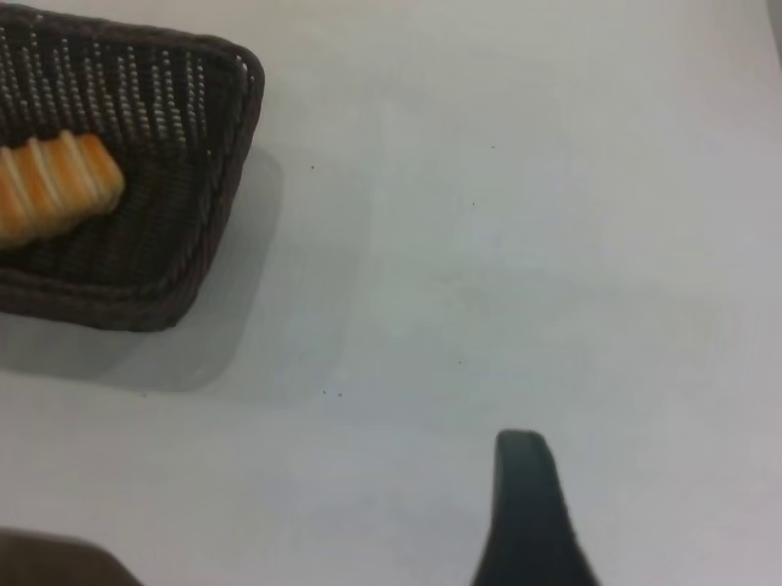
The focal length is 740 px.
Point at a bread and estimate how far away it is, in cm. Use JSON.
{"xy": [55, 182], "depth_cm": 45.8}
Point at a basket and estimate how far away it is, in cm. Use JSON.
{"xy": [183, 244], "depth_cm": 38.8}
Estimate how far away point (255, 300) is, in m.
0.485
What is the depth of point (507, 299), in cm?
49.7
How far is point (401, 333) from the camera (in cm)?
47.8
